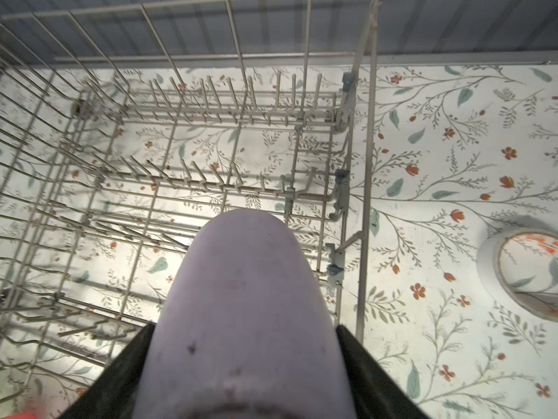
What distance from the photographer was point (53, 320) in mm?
312

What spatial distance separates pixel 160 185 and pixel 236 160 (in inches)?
5.32

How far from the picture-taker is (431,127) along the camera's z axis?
1.214 ft

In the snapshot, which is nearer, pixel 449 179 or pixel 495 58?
pixel 449 179

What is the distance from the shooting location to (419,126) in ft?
1.221

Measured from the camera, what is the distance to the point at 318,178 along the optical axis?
358 millimetres

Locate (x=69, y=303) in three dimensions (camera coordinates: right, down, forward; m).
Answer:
(-0.325, 0.137, 0.322)

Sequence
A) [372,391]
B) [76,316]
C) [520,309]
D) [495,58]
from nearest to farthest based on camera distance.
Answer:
[372,391] < [520,309] < [76,316] < [495,58]

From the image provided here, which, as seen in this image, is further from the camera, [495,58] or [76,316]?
[495,58]

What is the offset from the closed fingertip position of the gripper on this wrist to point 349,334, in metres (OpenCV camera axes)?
(0.042, -0.003, 0.004)

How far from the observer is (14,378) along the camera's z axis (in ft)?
0.969

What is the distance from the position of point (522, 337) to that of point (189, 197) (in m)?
0.432

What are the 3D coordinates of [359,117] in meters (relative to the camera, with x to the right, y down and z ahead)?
(0.120, -0.135, 0.383)

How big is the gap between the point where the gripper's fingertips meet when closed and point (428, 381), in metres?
0.288

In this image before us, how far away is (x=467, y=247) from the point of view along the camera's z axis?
0.323m

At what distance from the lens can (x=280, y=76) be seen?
41.4 cm

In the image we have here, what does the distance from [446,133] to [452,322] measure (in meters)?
0.232

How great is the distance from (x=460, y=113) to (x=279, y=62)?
0.289 metres

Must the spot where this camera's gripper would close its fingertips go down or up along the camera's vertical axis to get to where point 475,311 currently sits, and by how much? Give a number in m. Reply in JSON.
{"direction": "down", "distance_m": 0.059}

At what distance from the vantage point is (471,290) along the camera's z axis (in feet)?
1.015

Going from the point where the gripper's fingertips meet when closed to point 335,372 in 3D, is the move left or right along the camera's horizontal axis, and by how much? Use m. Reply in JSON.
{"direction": "right", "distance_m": 0.030}

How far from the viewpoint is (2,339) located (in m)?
0.308

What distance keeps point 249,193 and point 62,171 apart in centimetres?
36.9

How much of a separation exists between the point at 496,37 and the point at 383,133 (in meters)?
0.223

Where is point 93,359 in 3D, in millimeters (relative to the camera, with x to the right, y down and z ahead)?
(-261, 197, 300)

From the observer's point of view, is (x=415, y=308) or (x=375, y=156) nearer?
(x=415, y=308)

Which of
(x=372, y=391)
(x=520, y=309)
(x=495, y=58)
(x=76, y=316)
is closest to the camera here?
(x=372, y=391)
